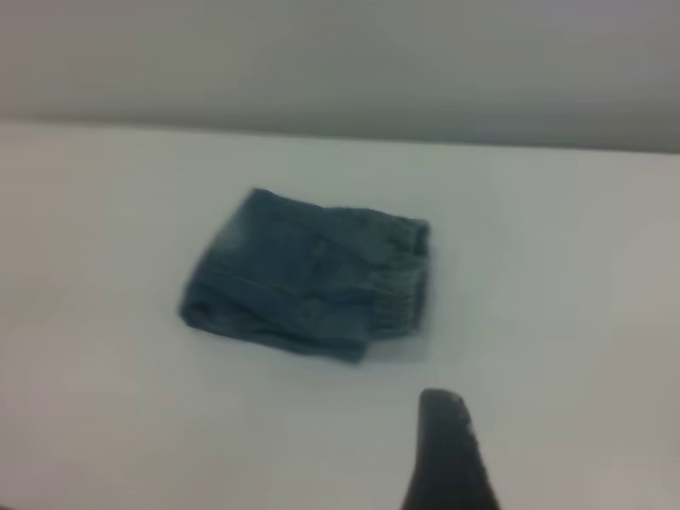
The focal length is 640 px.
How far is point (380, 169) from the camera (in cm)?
81.6
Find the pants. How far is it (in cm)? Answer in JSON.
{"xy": [299, 275], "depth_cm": 65.9}
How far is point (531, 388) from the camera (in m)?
0.610
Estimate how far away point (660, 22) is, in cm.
73.3
